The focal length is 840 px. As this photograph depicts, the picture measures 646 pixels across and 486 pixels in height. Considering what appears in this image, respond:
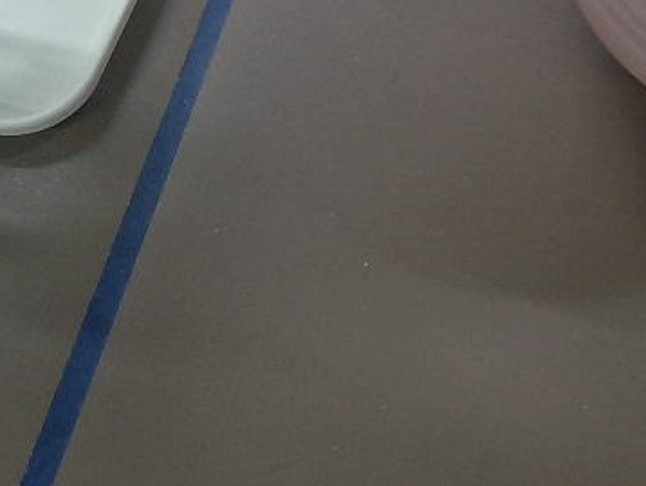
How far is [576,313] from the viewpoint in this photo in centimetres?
30.0

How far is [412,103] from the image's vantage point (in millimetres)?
322

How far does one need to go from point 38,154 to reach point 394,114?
0.13 meters

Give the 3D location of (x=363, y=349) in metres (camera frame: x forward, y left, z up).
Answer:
(0.290, -0.014, -0.036)

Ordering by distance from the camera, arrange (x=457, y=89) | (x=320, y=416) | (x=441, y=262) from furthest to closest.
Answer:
(x=457, y=89) → (x=441, y=262) → (x=320, y=416)

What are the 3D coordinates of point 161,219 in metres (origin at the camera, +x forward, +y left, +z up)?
(0.298, 0.058, 0.008)

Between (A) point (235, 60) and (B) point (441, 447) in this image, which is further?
(A) point (235, 60)

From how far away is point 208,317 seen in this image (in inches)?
11.35

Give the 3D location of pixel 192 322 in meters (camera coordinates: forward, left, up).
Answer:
(0.287, 0.045, -0.027)

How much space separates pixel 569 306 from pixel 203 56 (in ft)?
0.54

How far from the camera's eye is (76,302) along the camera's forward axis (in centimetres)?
28.6

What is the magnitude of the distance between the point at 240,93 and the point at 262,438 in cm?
12.8

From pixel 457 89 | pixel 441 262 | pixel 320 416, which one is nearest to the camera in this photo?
pixel 320 416

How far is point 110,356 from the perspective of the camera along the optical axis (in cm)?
28.1

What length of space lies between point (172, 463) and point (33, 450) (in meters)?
0.04

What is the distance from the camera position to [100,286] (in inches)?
11.35

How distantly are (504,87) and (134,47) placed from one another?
14.5cm

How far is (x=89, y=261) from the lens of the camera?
0.29m

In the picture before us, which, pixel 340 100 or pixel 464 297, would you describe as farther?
pixel 340 100

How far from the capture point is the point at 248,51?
1.062ft

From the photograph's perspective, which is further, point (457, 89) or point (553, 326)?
point (457, 89)

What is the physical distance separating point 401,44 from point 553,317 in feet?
0.39

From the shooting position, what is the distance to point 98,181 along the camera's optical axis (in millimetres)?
301
